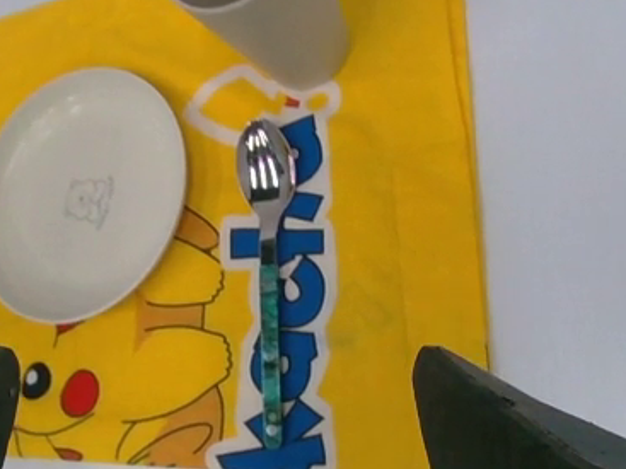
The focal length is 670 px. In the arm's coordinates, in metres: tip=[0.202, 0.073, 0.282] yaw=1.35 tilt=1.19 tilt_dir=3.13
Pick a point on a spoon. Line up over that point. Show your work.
Spoon: at (266, 166)
Where the gripper would land: (426, 413)
Gap right in the picture ~ -0.087 m
Gap up in the picture ~ 0.158 m
Picture right, in the arm's axes = (cos(yaw), sin(yaw)) = (cos(1.35), sin(1.35)) = (0.219, 0.976)
Picture up, in the arm's axes = (-sin(yaw), cos(yaw)) = (-0.976, 0.219)
Move = gap right * picture right + gap up * picture up = -0.087 * (0.219, 0.976) + 0.158 * (-0.976, 0.219) = (-0.173, -0.050) m
New position = tip + move = (0.202, 0.073) + (-0.173, -0.050) = (0.029, 0.023) m
Length of the move = sqrt((-0.173)**2 + (-0.050)**2) = 0.180 m
Already lined up (within 0.02 m)? 0.180 >= 0.02, so no
